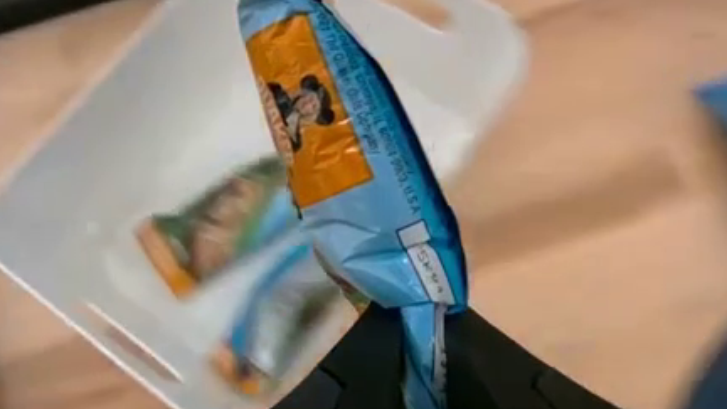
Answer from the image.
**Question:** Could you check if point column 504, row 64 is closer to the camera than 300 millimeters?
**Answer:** Yes.

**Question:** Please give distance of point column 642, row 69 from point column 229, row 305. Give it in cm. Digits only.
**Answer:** 26.0

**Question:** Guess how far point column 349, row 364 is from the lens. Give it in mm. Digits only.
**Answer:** 75

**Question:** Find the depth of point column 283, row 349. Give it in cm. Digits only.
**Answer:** 23.4

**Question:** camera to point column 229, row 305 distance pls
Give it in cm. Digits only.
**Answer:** 24.6

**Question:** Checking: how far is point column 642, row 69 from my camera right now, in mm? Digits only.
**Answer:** 312

